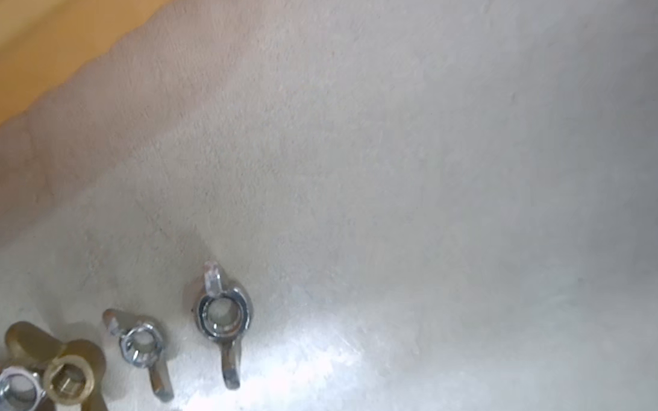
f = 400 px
Query: Please report the distance between the lens and the spot at (x=517, y=135). Tell me briefly.
Result: The spot at (x=517, y=135) appears at a camera distance of 0.16m.
Query: How far does the camera sit from the spot at (x=486, y=90)? Tell me briefly.
Result: The depth at the spot at (x=486, y=90) is 0.15m.
Query: distance the spot at (x=517, y=135) and the spot at (x=18, y=326)
Tell me briefly.
Result: Straight-line distance, the spot at (x=517, y=135) to the spot at (x=18, y=326): 0.18m.
Query: What's the depth to the spot at (x=295, y=27)? Tell me briefly.
Result: From the lens, the spot at (x=295, y=27) is about 0.13m away.
Query: I'm wondering how far the spot at (x=648, y=58) is from the spot at (x=486, y=90). Use a full sentence.
Result: As the crow flies, the spot at (x=486, y=90) to the spot at (x=648, y=58) is 0.06m.
